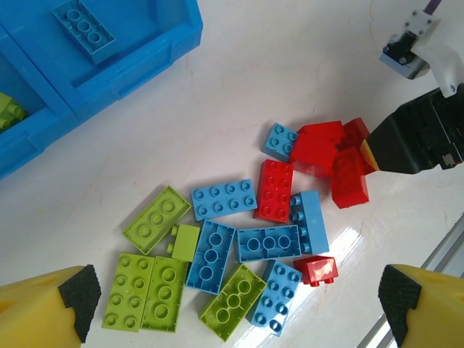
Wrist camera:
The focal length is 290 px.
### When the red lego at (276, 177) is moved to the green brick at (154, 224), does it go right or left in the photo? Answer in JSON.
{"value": "left"}

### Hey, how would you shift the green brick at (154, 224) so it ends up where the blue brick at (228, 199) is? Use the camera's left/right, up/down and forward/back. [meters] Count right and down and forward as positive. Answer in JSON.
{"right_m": 0.071, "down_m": -0.023, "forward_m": 0.014}

